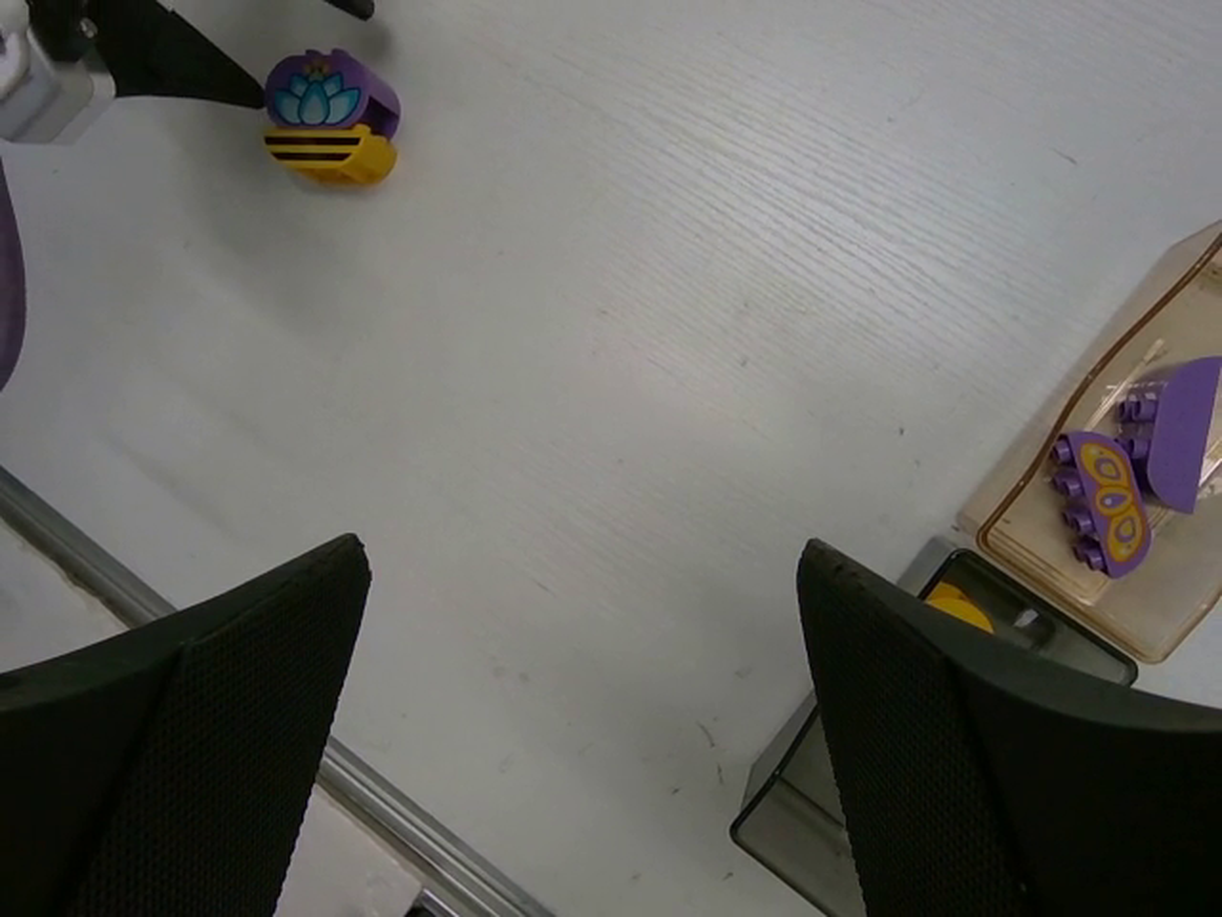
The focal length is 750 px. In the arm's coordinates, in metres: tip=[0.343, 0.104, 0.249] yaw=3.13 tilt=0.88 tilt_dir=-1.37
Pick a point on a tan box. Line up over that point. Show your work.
Tan box: pixel (1022, 526)
Spot straight below the gripper: (719, 486)
Error right in the image ≈ 0.140 m
Error up in the image ≈ -0.015 m
Image right, in the arm's axes = (cos(yaw), sin(yaw)) = (cos(3.13), sin(3.13)) = (-1.000, 0.012)
Image up, in the arm's axes = (-sin(yaw), cos(yaw)) = (-0.012, -1.000)
Move = error right × image right + error up × image up = 0.140 × (-1.000, 0.012) + (-0.015) × (-0.012, -1.000) = (-0.140, 0.017) m
Target = tip + move = (0.343, 0.104) + (-0.140, 0.017) = (0.203, 0.121) m
Distance to move = √((-0.140)² + 0.017²) = 0.141 m
Already lined up (within 0.02 m)? 0.141 ≥ 0.02, so no
